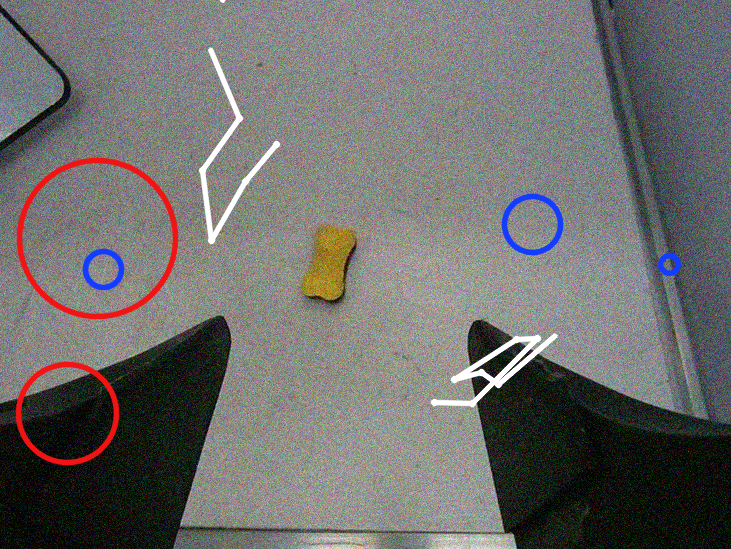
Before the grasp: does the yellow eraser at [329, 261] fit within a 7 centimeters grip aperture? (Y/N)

Y

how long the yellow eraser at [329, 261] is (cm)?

7.0 centimeters

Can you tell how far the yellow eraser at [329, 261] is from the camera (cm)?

41.8 centimeters

